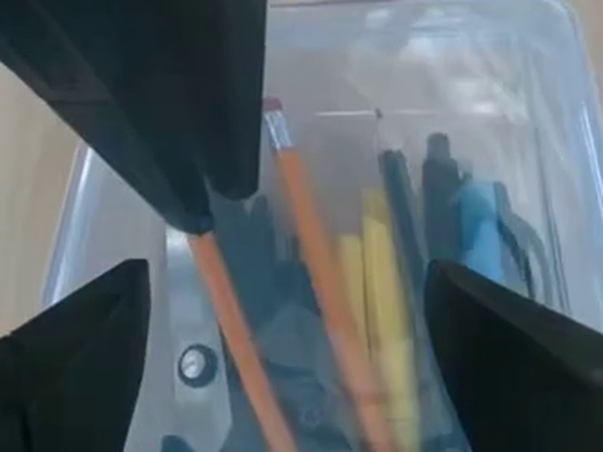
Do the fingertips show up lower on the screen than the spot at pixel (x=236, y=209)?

yes

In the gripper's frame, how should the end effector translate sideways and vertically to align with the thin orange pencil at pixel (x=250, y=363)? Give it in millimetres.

left 8mm; down 33mm

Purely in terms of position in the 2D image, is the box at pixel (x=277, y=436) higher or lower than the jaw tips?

lower

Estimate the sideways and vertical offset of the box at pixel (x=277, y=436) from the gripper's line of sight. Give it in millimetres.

left 1mm; down 45mm

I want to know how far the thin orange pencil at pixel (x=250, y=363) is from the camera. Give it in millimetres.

approx. 144mm

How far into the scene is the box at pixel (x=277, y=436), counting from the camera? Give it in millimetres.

approx. 138mm

